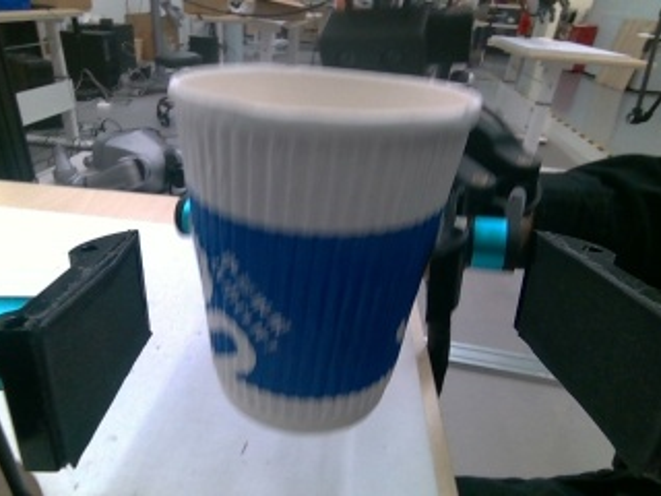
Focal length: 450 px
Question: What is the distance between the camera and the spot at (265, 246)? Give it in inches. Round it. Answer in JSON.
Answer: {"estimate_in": 3}

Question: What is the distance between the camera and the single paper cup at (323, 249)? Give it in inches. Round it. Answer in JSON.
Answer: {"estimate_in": 3}

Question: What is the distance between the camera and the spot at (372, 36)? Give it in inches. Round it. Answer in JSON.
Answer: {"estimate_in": 7}

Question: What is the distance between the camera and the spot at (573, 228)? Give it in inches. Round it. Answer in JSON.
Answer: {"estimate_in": 12}

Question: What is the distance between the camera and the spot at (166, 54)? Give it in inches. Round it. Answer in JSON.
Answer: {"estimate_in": 115}

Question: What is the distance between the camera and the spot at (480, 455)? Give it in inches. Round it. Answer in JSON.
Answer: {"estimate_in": 42}

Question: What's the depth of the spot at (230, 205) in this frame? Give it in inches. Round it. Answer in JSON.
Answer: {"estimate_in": 3}

